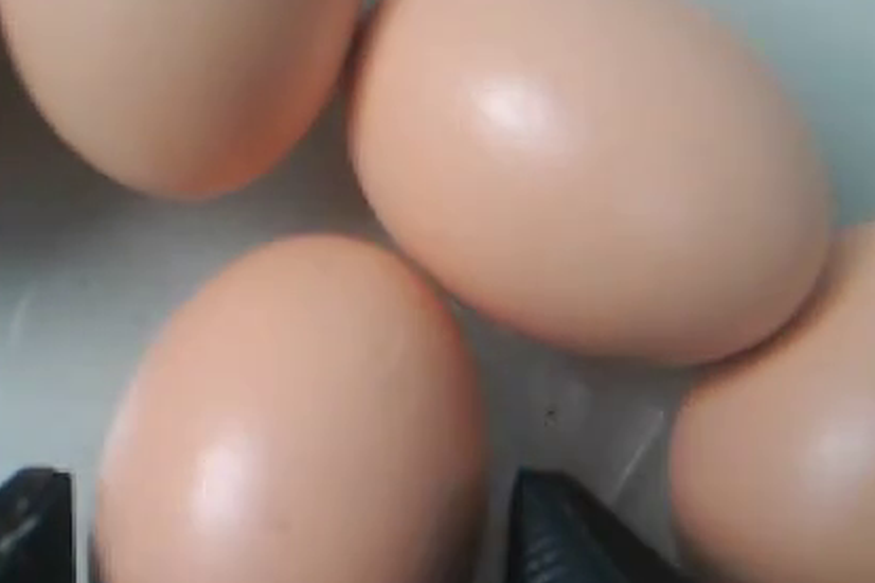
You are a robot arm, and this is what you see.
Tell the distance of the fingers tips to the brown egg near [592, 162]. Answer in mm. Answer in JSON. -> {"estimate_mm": 54}
